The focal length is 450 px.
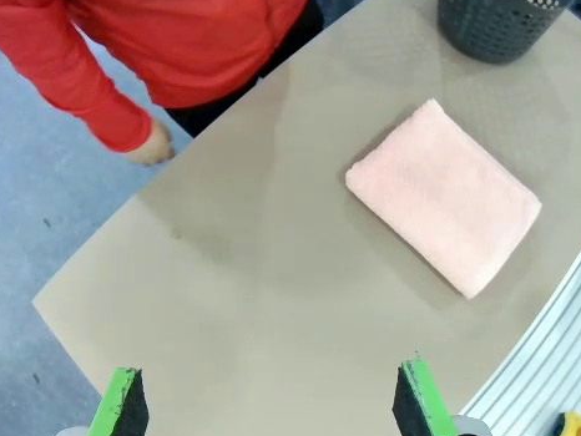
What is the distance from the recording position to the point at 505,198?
24.85 inches

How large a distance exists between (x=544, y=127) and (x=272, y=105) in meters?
0.49

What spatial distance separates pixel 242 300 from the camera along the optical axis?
654 mm

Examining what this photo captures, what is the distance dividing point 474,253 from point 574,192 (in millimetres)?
269

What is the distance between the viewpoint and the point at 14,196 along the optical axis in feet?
5.54

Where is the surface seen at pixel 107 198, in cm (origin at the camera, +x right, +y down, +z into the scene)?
(-70.8, -8.2, 166.1)

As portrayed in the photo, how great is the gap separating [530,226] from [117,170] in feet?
4.97

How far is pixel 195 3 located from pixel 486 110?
51.7 cm

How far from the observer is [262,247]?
26.67 inches

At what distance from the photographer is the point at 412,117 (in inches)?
26.69

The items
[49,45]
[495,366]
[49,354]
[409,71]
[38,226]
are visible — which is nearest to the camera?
[49,45]

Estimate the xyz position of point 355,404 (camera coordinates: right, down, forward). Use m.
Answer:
(0.095, 0.265, 0.604)

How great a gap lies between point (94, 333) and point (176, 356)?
5.58 inches

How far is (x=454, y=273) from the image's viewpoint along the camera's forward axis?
61.1 cm

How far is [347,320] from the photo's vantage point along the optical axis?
2.102 ft

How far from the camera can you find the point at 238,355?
0.63 metres

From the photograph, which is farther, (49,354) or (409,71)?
(49,354)

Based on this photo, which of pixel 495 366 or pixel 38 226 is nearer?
pixel 495 366

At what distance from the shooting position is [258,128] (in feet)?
2.42

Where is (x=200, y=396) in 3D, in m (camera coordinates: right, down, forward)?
(-0.131, 0.260, 0.614)

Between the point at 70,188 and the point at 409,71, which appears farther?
the point at 70,188

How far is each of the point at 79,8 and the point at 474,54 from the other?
66.6 cm

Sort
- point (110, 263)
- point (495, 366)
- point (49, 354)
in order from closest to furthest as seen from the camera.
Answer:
point (495, 366) → point (110, 263) → point (49, 354)
